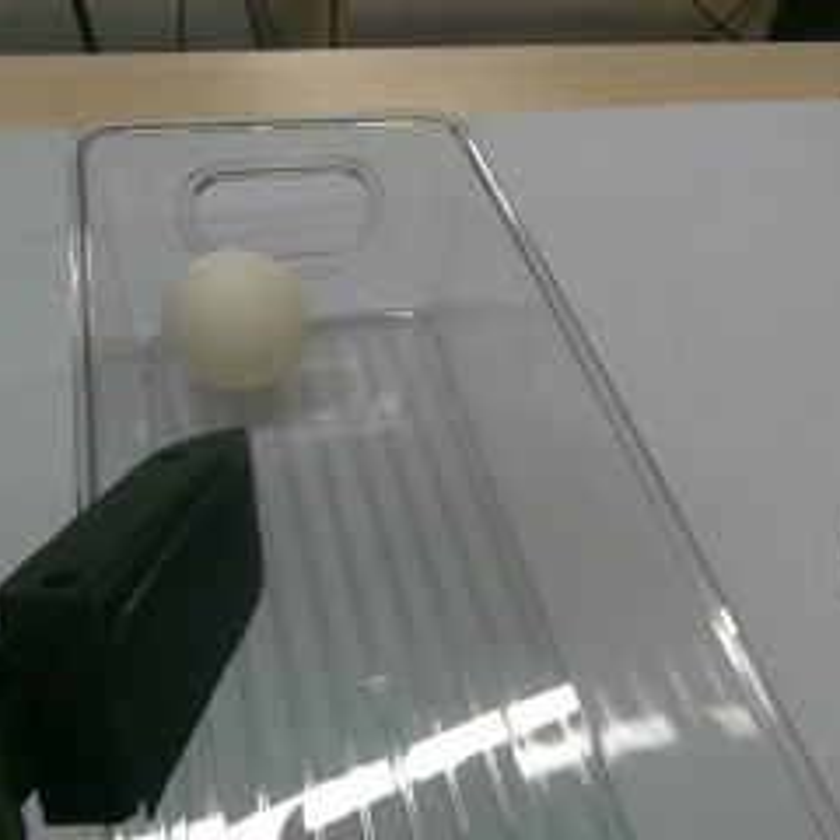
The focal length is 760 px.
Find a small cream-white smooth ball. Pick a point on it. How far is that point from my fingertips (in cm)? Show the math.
Where the fingertips would meet: pixel (548, 470), depth ≈ 11.4 cm
Small cream-white smooth ball: pixel (232, 306), depth ≈ 21.5 cm
Forward = object depth - fingertip depth = 21.5 - 11.4 = 10.1 cm
Right of the fingertips ≈ -8.1 cm
Down from the fingertips ≈ -4.0 cm
Total distance = sqrt(forward^2 + right^2 + down^2) = sqrt(10.1^2 + (-8.1)^2 + (-4.0)^2) = 13.6 cm
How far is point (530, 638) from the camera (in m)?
0.20
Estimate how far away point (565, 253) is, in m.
0.30
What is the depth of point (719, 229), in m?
0.33
